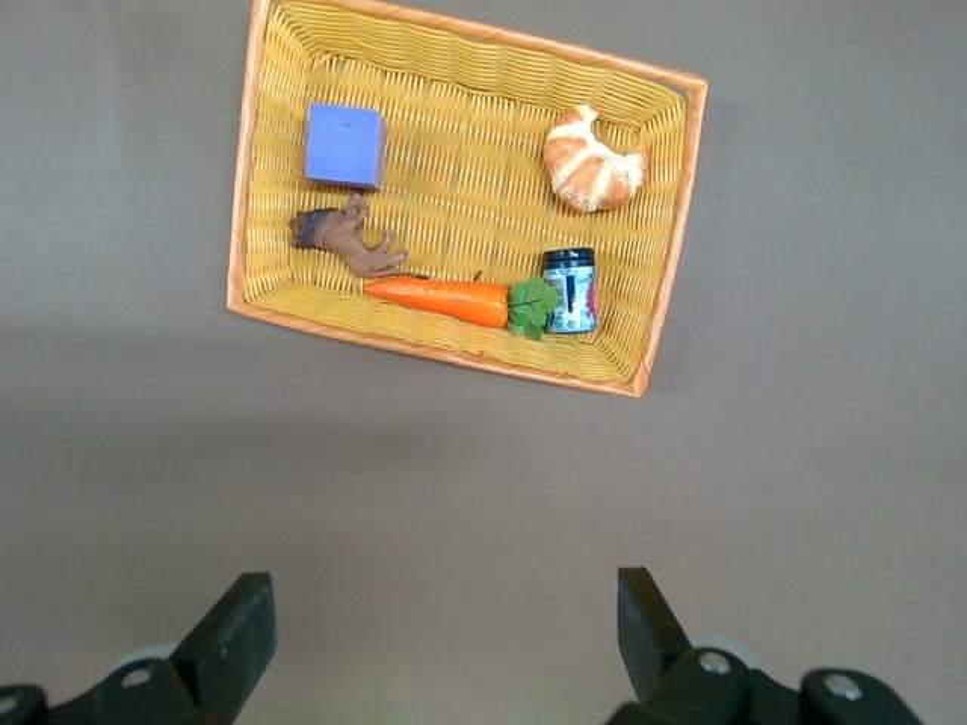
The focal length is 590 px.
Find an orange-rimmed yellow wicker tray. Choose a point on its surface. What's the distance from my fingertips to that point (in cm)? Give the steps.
Where the fingertips would meet: at (448, 577), depth: about 16.4 cm
Orange-rimmed yellow wicker tray: at (664, 240), depth: about 53.3 cm
Forward = object depth - fingertip depth = 53.3 - 16.4 = 36.9 cm
Right of the fingertips: about 17.3 cm
Down from the fingertips: about -17.3 cm
Straight-line distance = sqrt(forward^2 + right^2 + down^2) = sqrt(36.9^2 + 17.3^2 + (-17.3)^2) = 44.3 cm
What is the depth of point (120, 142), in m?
0.560
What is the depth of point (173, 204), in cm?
57.0
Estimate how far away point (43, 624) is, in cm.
63.3
